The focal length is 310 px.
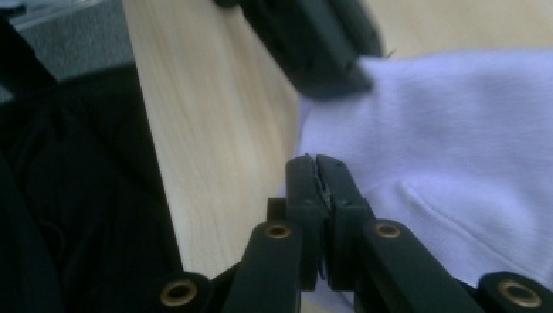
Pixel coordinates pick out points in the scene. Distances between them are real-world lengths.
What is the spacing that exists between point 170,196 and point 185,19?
93mm

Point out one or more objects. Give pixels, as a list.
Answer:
- sock (465, 132)

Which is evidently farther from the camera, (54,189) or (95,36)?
(95,36)

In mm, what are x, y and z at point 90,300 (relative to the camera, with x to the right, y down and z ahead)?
(-126, 98, 210)

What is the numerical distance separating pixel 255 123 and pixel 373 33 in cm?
6.1

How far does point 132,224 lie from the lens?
22.9 cm

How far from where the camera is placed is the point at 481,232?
0.285ft

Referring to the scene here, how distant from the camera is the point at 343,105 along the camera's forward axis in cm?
10.2

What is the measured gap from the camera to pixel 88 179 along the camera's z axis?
24.2 centimetres

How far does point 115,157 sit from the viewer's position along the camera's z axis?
25.3 centimetres

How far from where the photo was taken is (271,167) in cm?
12.9

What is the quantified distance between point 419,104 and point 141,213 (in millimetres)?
207

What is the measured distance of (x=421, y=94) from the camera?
105 mm

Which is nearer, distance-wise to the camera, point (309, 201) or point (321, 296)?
point (309, 201)

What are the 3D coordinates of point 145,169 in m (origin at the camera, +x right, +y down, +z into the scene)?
(-0.105, 0.010, 0.250)

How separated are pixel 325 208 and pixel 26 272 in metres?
0.226

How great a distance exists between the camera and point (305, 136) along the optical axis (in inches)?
3.99

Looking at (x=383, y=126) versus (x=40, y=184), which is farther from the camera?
(x=40, y=184)
